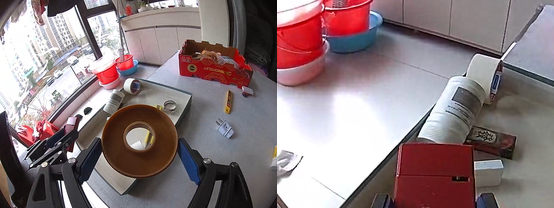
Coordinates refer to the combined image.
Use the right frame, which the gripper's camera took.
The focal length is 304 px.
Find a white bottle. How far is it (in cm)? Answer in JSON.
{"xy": [458, 111], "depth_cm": 25.7}
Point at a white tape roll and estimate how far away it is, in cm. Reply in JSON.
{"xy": [491, 76], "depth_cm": 30.6}
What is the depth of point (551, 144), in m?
0.299
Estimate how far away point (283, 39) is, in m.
1.108
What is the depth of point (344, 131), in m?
1.068
